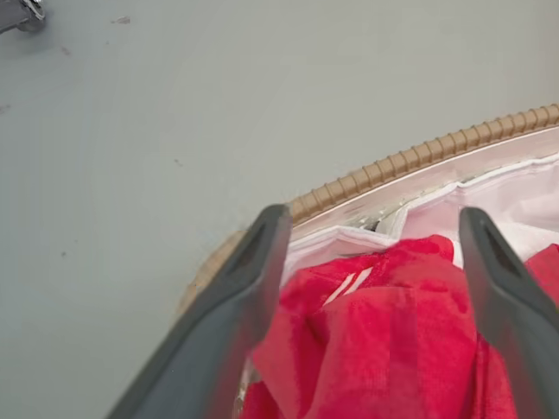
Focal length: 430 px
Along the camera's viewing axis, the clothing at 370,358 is 17.0 centimetres out.
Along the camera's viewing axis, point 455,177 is 21.7 centimetres out.
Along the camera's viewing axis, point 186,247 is 34.6 centimetres out.
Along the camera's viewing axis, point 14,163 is 37.8 centimetres out.
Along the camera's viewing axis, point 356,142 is 35.2 centimetres out.
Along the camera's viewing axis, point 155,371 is 6.8 centimetres out.
